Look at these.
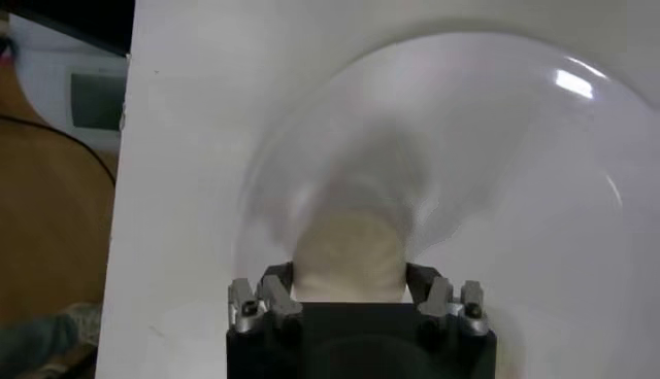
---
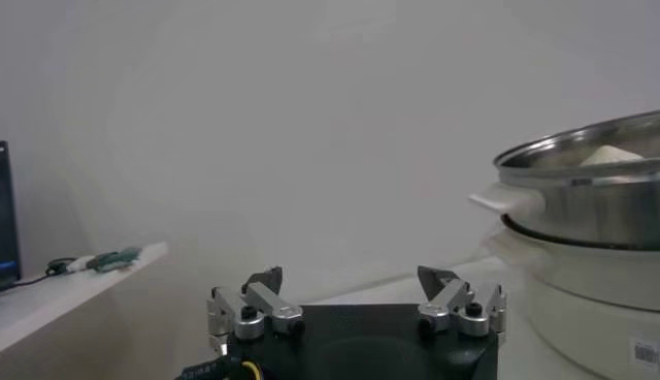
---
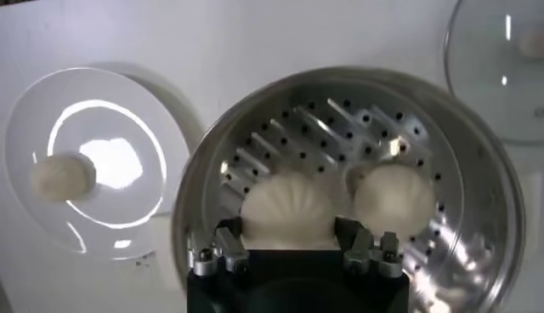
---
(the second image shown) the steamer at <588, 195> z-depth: 28 cm.
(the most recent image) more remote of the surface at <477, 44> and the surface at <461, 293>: The surface at <477, 44>.
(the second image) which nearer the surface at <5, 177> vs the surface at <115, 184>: The surface at <5, 177>.
